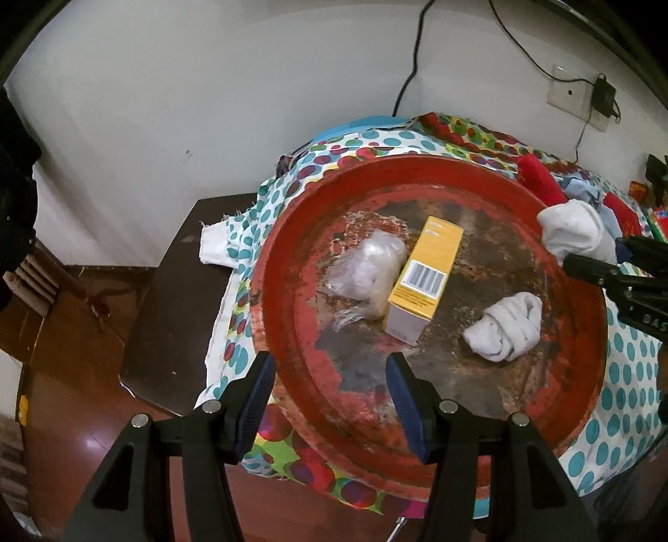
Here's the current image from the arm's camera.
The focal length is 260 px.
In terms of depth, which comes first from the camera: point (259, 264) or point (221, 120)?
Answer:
point (259, 264)
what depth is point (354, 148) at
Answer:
around 11.9in
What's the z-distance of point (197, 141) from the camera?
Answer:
around 17.4in
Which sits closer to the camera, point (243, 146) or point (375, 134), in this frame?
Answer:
point (375, 134)
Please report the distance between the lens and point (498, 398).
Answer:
around 6.0in
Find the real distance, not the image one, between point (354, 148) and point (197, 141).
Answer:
around 14.9in
